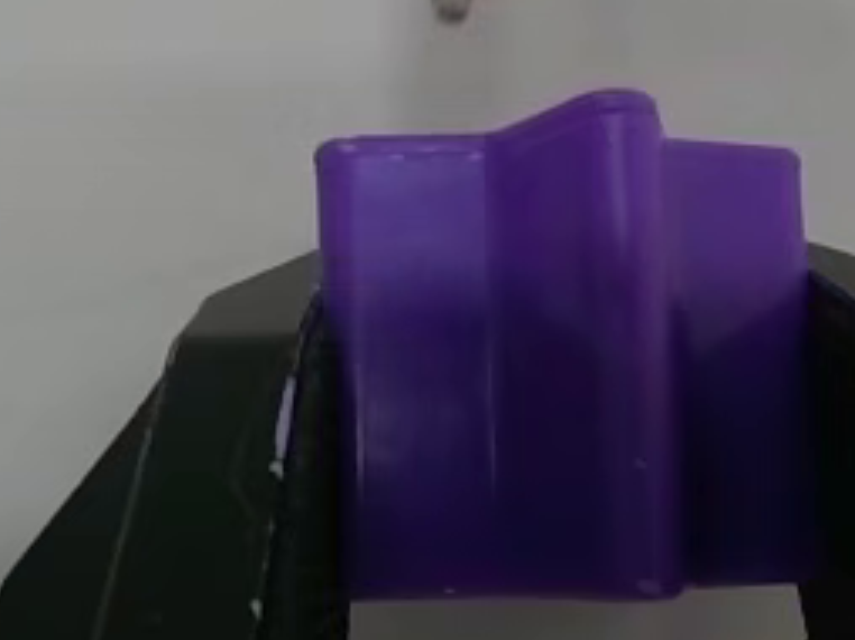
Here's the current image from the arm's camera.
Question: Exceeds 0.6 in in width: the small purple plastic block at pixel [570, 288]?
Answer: yes

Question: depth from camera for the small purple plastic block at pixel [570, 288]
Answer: Maybe 0.08 m.

